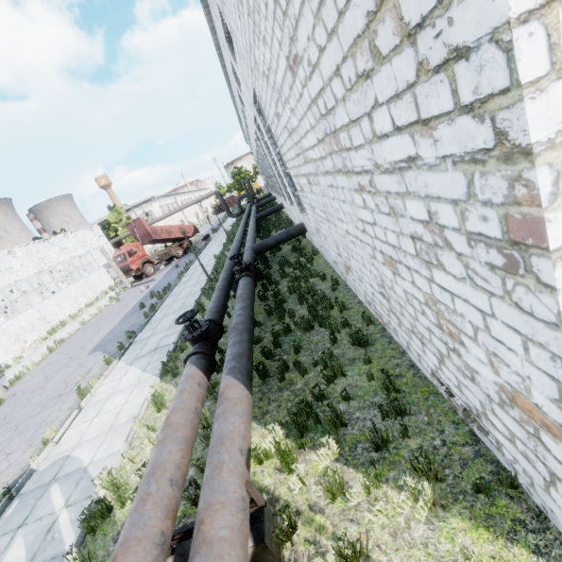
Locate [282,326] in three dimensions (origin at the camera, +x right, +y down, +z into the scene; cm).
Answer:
(6, 134, 910)

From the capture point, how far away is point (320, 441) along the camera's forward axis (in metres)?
5.00

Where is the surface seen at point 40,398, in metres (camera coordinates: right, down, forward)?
(-10.17, 4.92, 12.96)

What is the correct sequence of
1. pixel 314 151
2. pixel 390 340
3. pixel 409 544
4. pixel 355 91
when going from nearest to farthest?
pixel 355 91
pixel 409 544
pixel 314 151
pixel 390 340

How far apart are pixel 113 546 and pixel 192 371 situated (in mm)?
2852

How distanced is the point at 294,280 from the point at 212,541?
932 centimetres

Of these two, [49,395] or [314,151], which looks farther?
[49,395]

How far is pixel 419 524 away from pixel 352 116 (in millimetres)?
4572

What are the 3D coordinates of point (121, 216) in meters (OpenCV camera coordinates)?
(-24.13, -9.78, 45.54)

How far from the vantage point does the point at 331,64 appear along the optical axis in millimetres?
3095

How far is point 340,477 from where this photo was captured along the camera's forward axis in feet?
13.7

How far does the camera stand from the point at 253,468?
5.12 m

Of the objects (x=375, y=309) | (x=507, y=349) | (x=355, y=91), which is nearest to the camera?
(x=507, y=349)

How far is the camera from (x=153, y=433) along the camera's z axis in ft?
23.6

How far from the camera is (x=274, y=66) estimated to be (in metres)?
5.67

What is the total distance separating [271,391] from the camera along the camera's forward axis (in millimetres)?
6661

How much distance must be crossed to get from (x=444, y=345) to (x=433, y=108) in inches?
109

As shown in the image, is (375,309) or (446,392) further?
(375,309)

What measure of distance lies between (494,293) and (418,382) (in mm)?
3501

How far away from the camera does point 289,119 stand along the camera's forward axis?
6.60m

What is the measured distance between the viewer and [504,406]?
2.85 meters

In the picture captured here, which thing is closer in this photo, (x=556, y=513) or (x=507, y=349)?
(x=507, y=349)

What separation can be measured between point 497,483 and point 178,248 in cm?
3507
